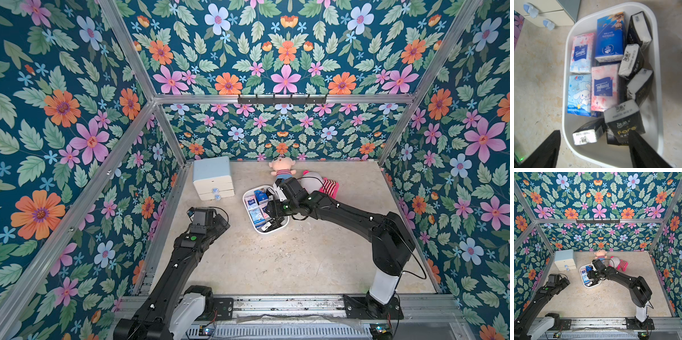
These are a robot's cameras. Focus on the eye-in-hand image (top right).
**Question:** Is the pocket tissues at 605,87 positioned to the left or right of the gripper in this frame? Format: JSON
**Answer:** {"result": "right"}

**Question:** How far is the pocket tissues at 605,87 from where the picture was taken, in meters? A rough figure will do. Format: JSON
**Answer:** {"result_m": 0.15}

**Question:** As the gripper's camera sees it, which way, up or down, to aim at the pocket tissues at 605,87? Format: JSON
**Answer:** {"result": "up"}

